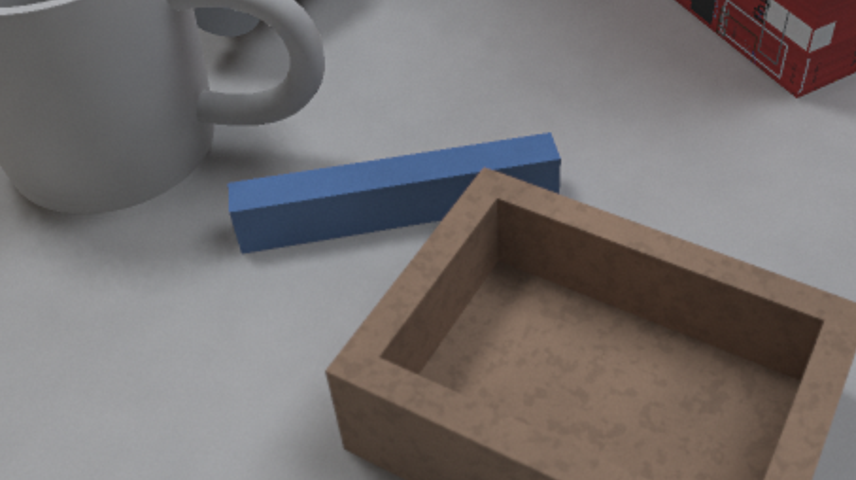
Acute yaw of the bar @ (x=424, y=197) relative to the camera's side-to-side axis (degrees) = 10
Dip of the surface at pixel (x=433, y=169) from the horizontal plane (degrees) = 1
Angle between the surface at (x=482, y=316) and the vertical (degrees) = 90
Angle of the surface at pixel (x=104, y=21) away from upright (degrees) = 0
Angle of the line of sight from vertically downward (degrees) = 42
